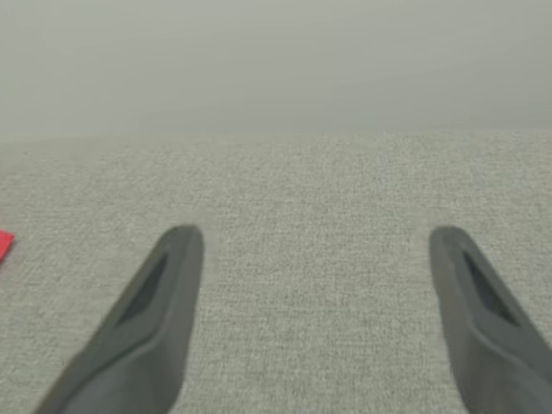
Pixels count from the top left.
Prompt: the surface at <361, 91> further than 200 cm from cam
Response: No.

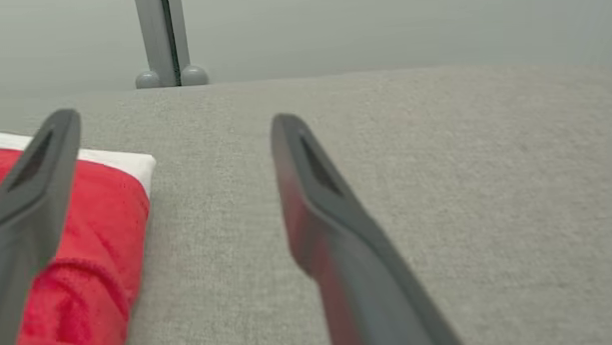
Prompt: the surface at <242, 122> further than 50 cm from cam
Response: No.

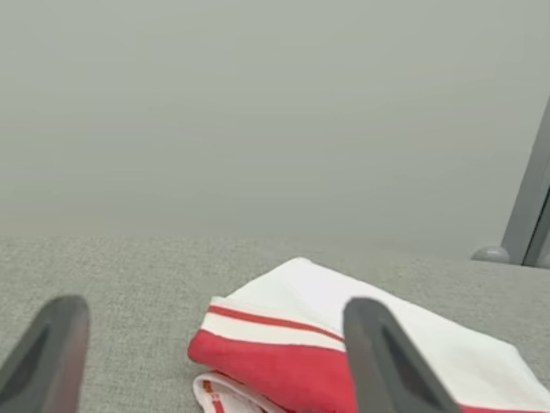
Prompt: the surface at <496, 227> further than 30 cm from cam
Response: Yes.

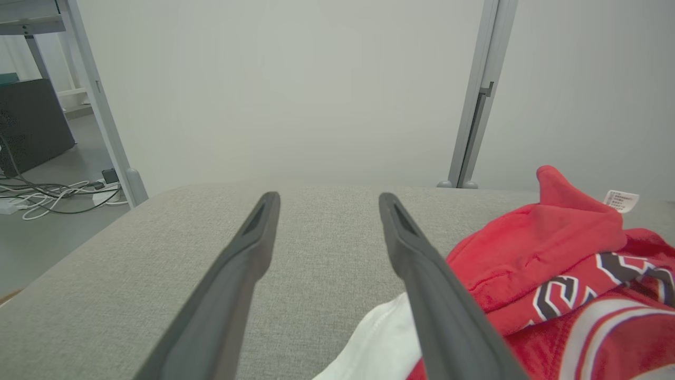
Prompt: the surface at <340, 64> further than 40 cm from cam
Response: Yes.

